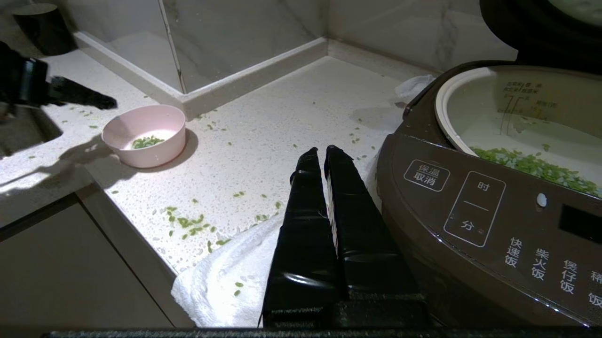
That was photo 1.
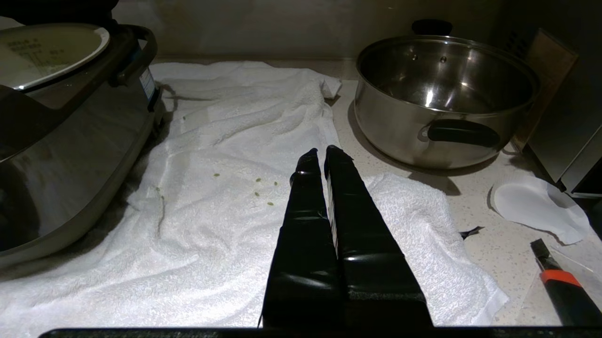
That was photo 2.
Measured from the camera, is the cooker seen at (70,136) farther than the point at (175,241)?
no

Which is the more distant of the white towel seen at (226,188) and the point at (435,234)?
the white towel seen at (226,188)

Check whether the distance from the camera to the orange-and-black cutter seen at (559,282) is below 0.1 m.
no

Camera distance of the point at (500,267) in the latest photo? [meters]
0.346 m

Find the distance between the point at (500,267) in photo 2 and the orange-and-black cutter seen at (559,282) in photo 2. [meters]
0.052 m

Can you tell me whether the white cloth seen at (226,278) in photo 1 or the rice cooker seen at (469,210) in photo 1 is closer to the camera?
the rice cooker

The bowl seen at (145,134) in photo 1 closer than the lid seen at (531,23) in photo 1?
no

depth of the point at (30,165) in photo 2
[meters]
0.269 m

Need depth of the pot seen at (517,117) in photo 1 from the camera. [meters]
0.376 m

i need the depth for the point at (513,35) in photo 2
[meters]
0.512 m

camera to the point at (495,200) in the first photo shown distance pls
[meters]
0.158 m

